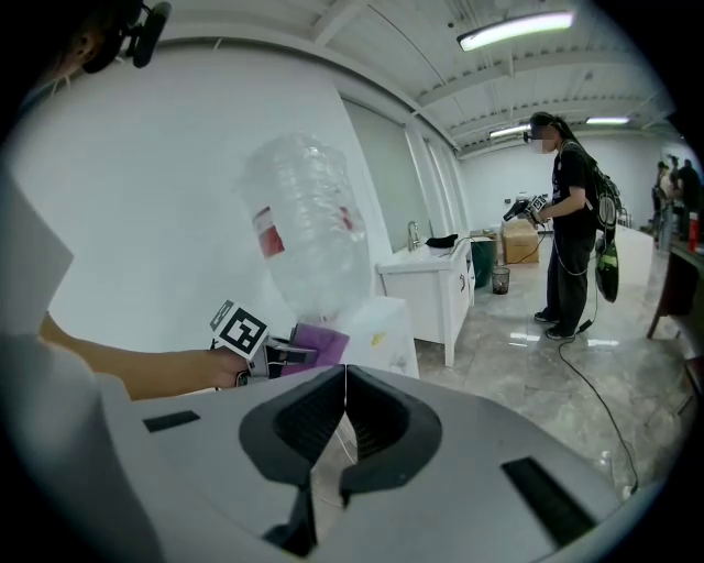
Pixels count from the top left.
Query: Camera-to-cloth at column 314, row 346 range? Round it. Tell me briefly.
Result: About 12 inches from the camera.
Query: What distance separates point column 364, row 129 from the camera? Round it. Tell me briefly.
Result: Around 54 inches.
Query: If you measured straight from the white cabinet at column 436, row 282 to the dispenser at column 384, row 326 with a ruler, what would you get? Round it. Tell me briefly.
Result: Somewhere around 27 inches.
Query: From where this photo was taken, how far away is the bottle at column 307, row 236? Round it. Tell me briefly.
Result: Depth: 13 inches.
